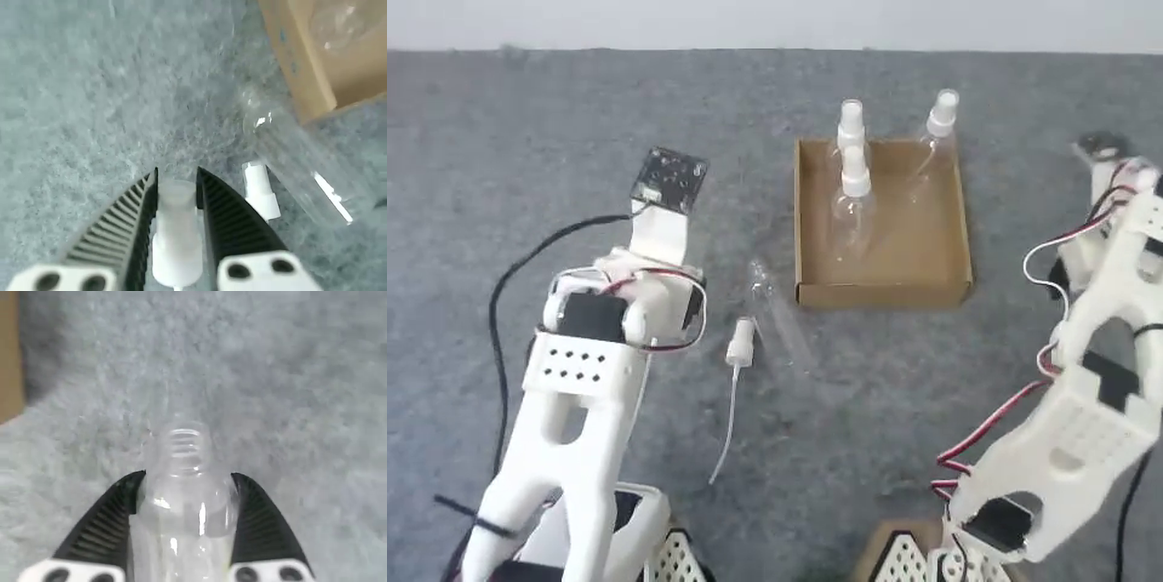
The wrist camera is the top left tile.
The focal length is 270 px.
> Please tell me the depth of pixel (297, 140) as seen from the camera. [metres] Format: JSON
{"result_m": 0.198}
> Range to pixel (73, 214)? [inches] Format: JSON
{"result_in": 8.3}
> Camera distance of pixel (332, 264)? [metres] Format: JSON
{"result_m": 0.190}
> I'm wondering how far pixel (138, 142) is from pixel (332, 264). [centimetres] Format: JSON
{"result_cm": 16.3}
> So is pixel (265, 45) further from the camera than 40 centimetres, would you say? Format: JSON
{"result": false}
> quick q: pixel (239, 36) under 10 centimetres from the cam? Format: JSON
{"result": false}
